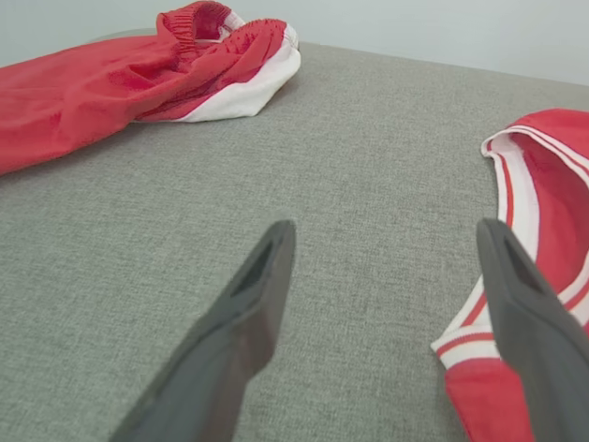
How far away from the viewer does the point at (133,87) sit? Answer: 30.5 centimetres.
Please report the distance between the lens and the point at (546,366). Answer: 6.6 centimetres.
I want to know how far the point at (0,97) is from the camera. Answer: 29.7 centimetres.
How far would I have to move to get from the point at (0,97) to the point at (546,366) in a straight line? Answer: 32.7 centimetres.
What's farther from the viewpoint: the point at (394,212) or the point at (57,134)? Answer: The point at (57,134).
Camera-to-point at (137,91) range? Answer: 30.0 centimetres.
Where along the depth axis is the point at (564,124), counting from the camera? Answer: 26.2 centimetres.
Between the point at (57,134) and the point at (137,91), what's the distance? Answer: 5.2 centimetres.
